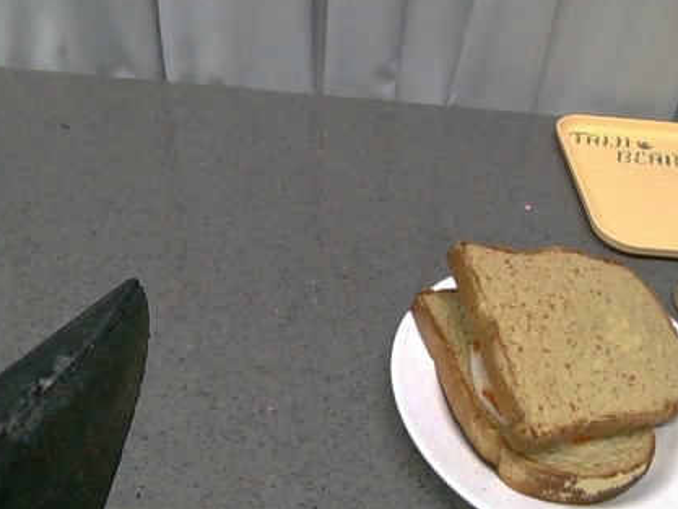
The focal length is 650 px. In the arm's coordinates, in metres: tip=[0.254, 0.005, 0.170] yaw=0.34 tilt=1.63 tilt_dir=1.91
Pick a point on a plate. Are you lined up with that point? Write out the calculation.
Plate: pixel (660, 501)
Going straight down, the gripper lands: below the picture
Error right in the picture ~ 0.153 m
Error up in the picture ~ 0.139 m
Picture right, in the arm's axes = (cos(yaw), sin(yaw)) = (cos(0.34), sin(0.34)) = (0.943, 0.333)
Picture up, in the arm's axes = (-sin(yaw), cos(yaw)) = (-0.333, 0.943)
Move = error right * picture right + error up * picture up = 0.153 * (0.943, 0.333) + 0.139 * (-0.333, 0.943) = (0.098, 0.182) m
Goal = tip + move = (0.254, 0.005) + (0.098, 0.182) = (0.352, 0.187) m
Length of the move = sqrt(0.098**2 + 0.182**2) = 0.207 m
Lined up (within 0.02 m)? 0.207 >= 0.02, so no
